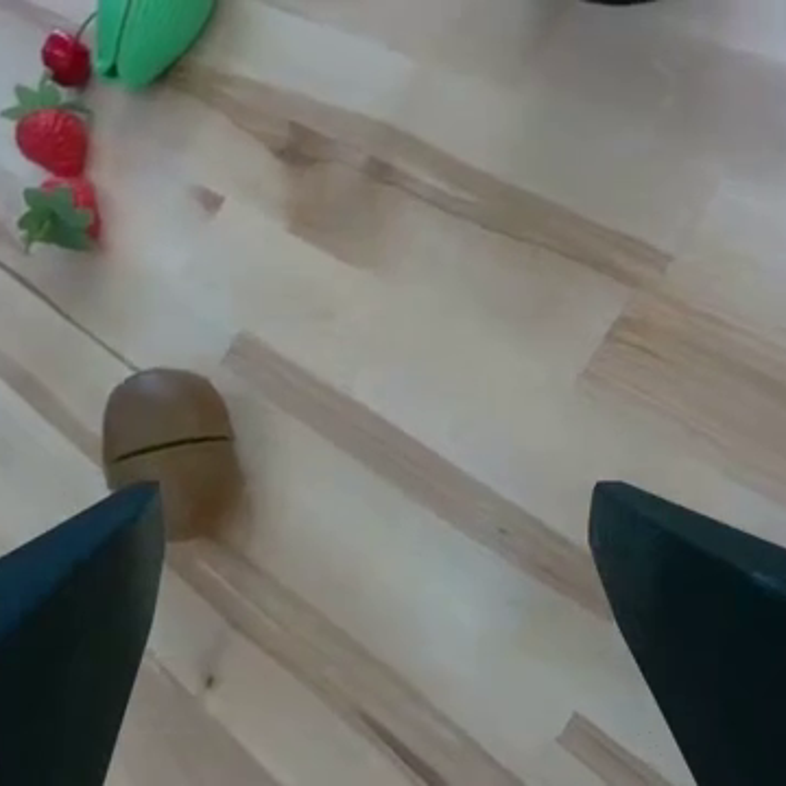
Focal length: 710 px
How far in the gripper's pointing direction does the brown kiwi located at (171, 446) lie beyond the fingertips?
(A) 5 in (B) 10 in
A
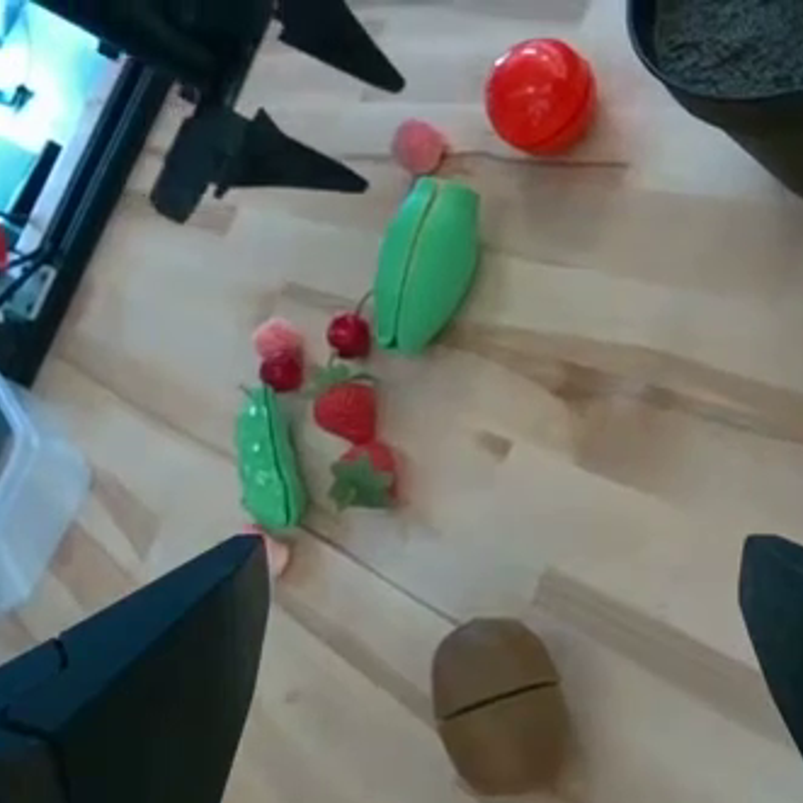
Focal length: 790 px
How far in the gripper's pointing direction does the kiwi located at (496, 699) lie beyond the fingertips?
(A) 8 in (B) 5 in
B
